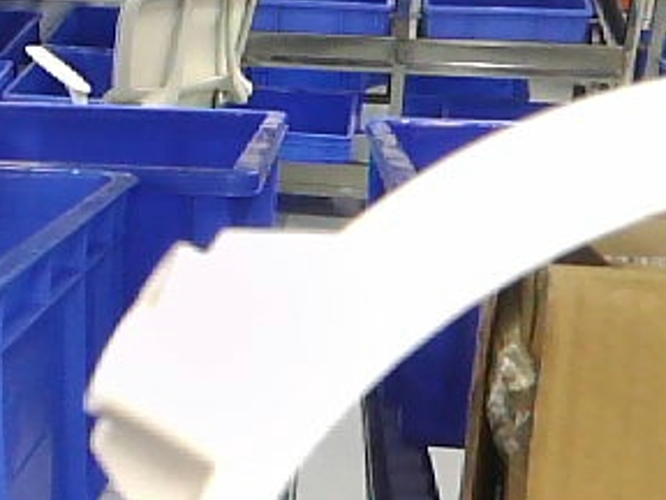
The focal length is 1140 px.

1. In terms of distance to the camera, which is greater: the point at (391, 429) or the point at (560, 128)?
The point at (391, 429)
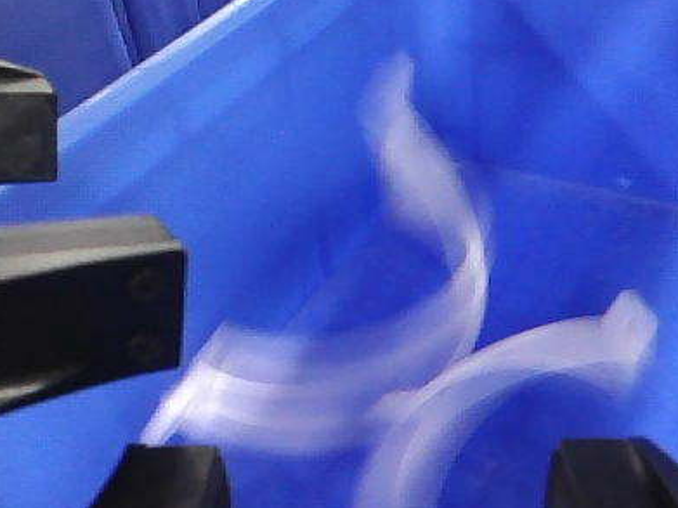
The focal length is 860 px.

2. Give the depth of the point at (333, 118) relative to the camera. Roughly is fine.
41 cm
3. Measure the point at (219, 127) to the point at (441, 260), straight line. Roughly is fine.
15 cm
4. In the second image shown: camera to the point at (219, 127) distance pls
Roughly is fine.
33 cm
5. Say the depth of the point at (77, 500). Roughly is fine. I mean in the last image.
29 cm
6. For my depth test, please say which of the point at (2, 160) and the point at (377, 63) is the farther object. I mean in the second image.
The point at (377, 63)
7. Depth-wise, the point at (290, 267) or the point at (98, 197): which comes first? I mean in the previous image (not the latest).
The point at (290, 267)
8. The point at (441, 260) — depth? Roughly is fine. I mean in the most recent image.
43 cm
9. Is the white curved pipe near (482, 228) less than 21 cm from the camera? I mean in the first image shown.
Yes
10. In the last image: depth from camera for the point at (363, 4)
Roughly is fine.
40 cm
